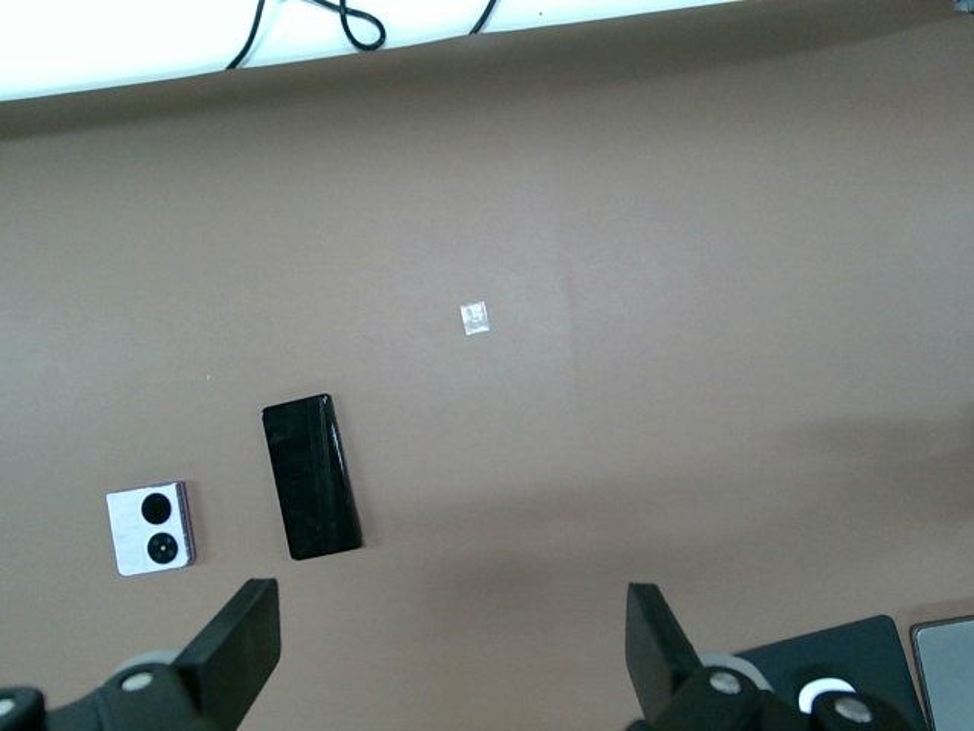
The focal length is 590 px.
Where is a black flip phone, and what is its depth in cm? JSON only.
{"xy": [320, 513], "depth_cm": 58.6}
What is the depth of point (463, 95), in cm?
58.7
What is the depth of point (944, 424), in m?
0.557
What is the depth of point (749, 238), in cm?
57.0
